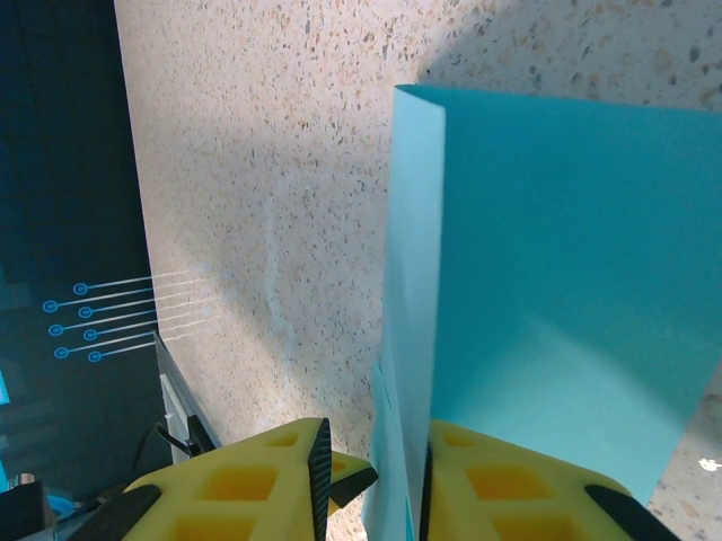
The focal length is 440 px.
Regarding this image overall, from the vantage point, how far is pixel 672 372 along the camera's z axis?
0.289ft

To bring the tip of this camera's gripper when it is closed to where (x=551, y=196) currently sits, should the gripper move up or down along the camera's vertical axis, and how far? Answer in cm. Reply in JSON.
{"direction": "up", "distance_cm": 5.3}

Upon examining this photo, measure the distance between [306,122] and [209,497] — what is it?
0.542ft

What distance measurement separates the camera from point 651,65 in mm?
85

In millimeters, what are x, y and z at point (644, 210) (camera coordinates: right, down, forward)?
(55, -13, 86)

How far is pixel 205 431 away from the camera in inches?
19.94

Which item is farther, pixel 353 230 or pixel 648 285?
pixel 353 230

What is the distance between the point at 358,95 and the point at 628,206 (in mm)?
106

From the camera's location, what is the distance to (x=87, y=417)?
0.677m

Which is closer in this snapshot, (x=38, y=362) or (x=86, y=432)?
(x=38, y=362)

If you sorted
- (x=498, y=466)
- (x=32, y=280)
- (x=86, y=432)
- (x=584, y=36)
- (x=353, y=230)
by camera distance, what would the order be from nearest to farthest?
(x=498, y=466) < (x=584, y=36) < (x=353, y=230) < (x=32, y=280) < (x=86, y=432)

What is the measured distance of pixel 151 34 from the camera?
0.394 meters

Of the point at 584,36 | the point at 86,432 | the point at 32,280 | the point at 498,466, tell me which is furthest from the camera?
the point at 86,432

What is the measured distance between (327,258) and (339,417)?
0.081 metres

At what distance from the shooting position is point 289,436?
80 millimetres

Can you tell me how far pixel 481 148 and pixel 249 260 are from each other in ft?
0.667

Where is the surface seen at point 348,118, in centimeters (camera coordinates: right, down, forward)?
(-0.6, -6.0, 17.0)

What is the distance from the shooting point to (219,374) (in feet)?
1.323

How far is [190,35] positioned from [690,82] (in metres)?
0.319

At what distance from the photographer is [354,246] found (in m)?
0.182

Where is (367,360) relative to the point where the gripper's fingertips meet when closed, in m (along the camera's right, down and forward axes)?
(0.001, 0.002, 0.096)

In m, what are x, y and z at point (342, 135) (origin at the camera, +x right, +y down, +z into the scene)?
(-0.008, -0.055, 0.175)

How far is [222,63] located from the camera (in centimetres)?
26.5

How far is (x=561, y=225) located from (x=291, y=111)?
0.481ft

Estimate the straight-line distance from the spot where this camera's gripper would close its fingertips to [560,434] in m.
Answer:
0.053

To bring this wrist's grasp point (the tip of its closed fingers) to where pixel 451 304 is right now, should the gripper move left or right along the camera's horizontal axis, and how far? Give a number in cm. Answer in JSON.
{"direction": "right", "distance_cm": 2.4}

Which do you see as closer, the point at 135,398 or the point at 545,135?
the point at 545,135
